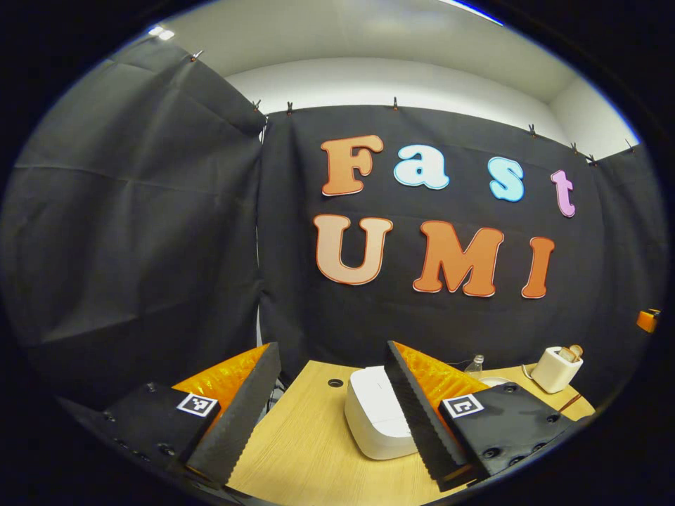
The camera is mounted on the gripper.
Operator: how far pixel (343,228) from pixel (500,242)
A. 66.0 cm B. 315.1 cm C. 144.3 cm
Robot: A
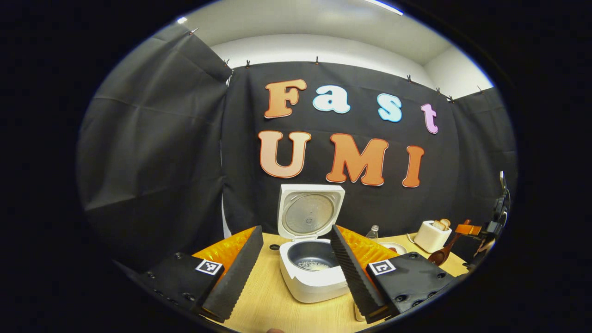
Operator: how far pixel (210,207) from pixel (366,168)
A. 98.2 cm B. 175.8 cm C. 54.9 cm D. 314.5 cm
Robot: A
